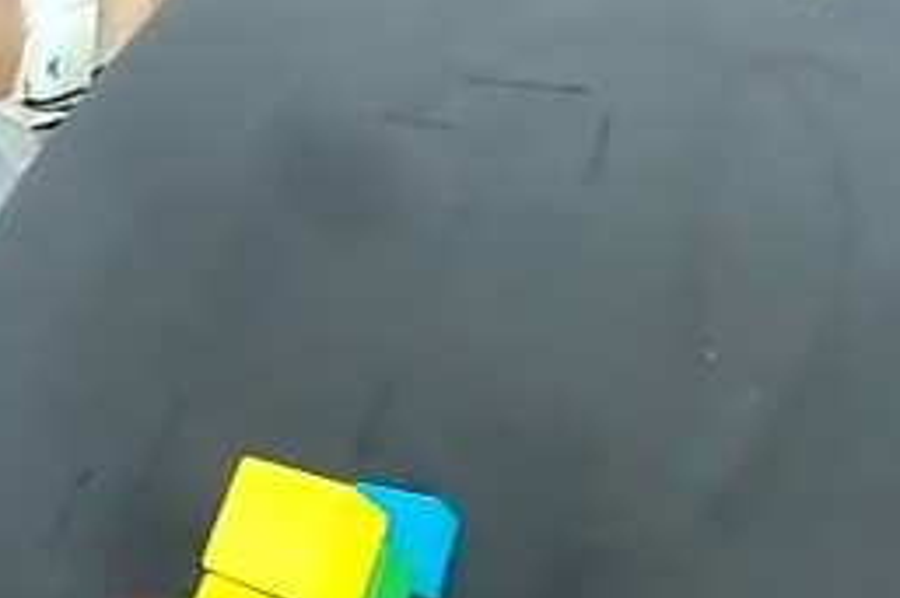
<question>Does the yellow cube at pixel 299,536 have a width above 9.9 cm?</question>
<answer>No.</answer>
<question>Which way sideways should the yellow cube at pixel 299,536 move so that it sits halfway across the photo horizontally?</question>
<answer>right</answer>
